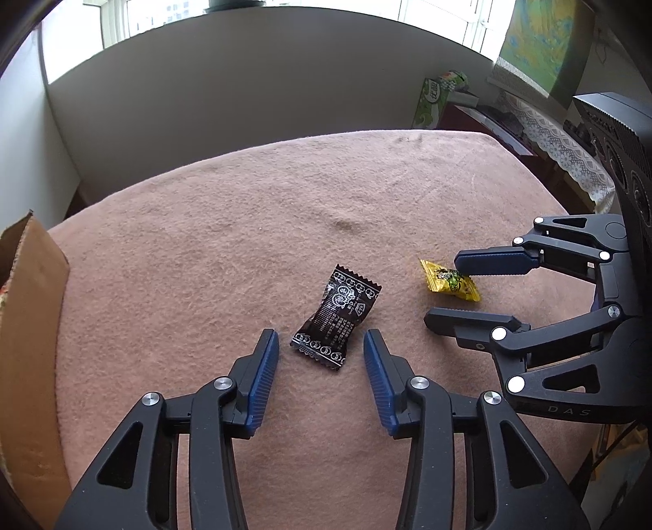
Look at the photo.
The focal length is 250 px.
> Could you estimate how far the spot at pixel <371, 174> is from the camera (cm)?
Roughly 21.0cm
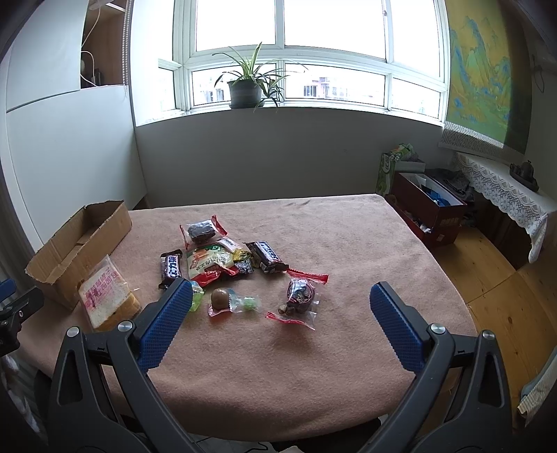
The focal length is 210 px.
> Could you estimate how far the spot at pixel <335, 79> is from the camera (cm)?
Roughly 135.2cm
